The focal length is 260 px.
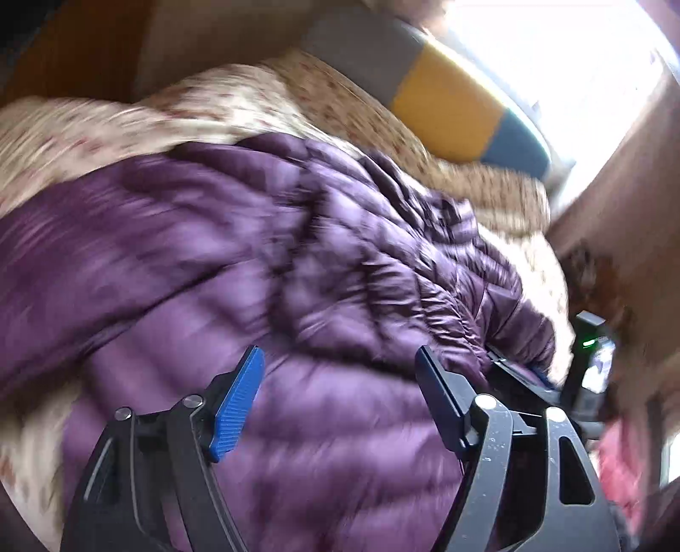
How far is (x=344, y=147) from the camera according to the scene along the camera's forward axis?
476mm

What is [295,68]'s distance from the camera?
1.921 feet

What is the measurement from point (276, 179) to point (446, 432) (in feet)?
0.642

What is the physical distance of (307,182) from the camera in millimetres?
207

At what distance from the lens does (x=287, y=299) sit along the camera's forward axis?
15.3cm

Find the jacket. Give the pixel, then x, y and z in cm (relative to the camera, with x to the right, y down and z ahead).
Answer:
(255, 255), at (-5.1, -1.8, 15.5)

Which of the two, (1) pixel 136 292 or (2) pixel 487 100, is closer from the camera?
(1) pixel 136 292

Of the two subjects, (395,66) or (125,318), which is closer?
(125,318)

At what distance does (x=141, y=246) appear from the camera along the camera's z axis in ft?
0.349

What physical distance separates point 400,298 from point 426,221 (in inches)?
5.78

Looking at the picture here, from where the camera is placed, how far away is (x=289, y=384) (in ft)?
0.405

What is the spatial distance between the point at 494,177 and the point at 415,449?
1019 mm

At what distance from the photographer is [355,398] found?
0.440 ft

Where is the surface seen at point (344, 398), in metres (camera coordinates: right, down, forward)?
(0.002, 0.061, 0.131)

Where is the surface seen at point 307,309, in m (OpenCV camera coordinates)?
(-0.019, 0.015, 0.156)

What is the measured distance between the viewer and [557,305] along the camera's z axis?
68.5 centimetres

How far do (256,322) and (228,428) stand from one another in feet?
0.232

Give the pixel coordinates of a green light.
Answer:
(589,342)
